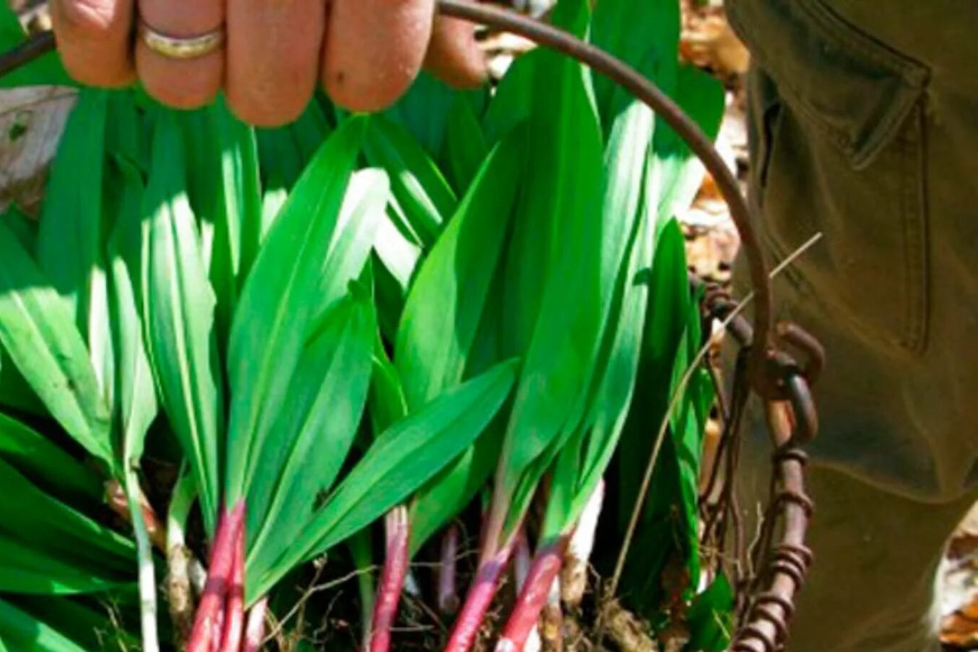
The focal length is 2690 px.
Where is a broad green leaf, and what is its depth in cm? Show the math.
Position in the image: (617, 281)
Edge pixels: (572, 525), (663, 4)
Span in pixels = sqrt((663 - 572)**2 + (525 - 4)**2) = 529 px
Real span ~ 15.1 cm
Distance from the camera = focal length * real span / span in pixels = 2690 * 15.1 / 529 = 76.8 cm
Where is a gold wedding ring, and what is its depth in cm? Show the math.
Position in the image: (182, 43)
Edge pixels: (140, 40), (224, 41)
Span in pixels = sqrt((224 - 140)**2 + (41 - 40)**2) = 84 px
Real span ~ 2.0 cm
Distance from the camera = focal length * real span / span in pixels = 2690 * 2.0 / 84 = 64.0 cm
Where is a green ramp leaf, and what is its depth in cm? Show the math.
Position in the image: (179, 314)
Edge pixels: (158, 112), (208, 521)
Span in pixels = sqrt((208 - 158)**2 + (521 - 112)**2) = 412 px
Real span ~ 12.0 cm
Distance from the camera = focal length * real span / span in pixels = 2690 * 12.0 / 412 = 78.3 cm
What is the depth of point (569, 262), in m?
0.760
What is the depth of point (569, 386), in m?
0.753
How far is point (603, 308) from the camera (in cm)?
75.8
